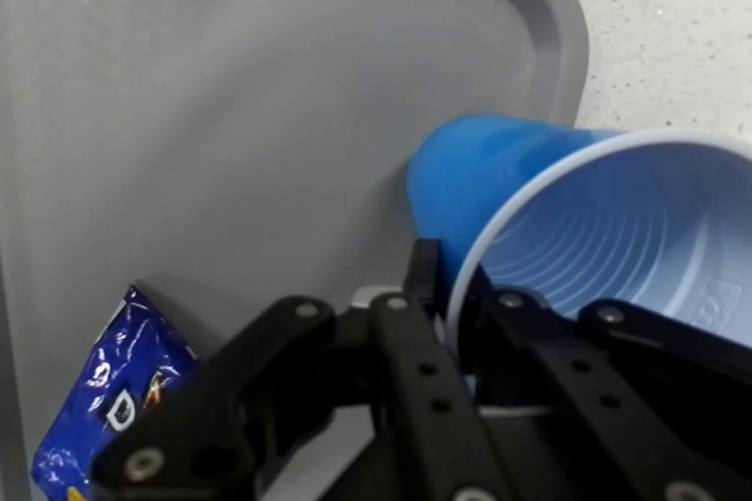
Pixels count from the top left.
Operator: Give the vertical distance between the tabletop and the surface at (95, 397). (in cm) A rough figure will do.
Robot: Its height is 3 centimetres.
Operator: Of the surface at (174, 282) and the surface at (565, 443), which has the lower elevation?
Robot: The surface at (174, 282) is lower.
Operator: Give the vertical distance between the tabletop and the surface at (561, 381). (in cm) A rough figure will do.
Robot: Its height is 22 centimetres.
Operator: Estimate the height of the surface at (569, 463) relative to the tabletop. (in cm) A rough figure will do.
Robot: Its height is 23 centimetres.
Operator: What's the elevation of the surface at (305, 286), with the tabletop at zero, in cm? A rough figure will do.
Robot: Its height is 0 centimetres.
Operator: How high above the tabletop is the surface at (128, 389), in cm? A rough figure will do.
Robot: It's 4 centimetres up.
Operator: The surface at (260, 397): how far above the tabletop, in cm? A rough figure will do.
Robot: It's 21 centimetres up.
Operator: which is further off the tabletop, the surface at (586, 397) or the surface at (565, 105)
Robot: It's the surface at (586, 397).
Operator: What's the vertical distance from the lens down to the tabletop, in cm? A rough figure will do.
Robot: It's 29 centimetres up.
